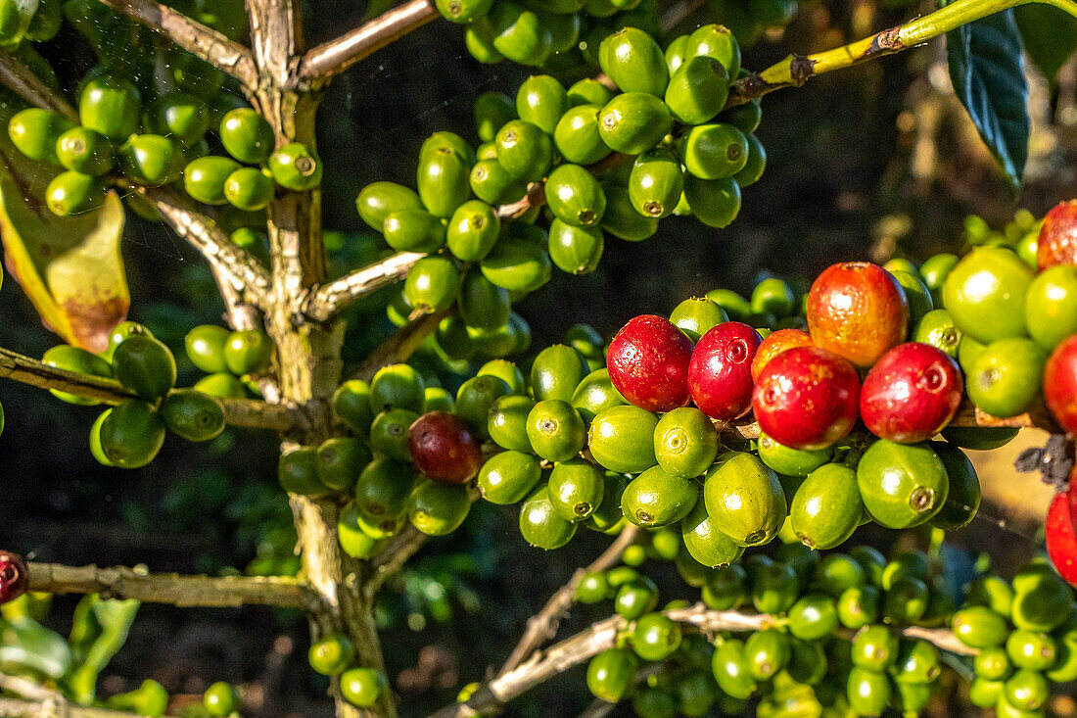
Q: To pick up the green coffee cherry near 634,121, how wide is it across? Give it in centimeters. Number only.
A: 1.3
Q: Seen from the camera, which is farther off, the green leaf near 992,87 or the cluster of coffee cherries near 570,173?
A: green leaf
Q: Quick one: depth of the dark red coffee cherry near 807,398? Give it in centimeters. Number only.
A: 13.4
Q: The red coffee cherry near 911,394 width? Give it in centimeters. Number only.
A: 1.4
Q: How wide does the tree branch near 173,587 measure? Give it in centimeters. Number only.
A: 0.6
